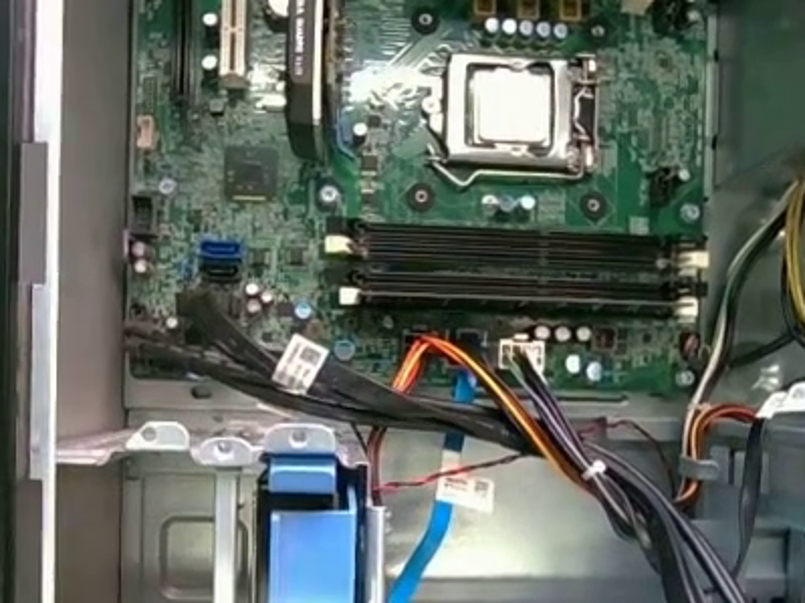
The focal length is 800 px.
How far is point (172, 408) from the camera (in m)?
0.340
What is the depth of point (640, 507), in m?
0.289
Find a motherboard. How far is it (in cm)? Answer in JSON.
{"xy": [414, 128], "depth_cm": 33.7}
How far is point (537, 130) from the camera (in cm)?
33.7
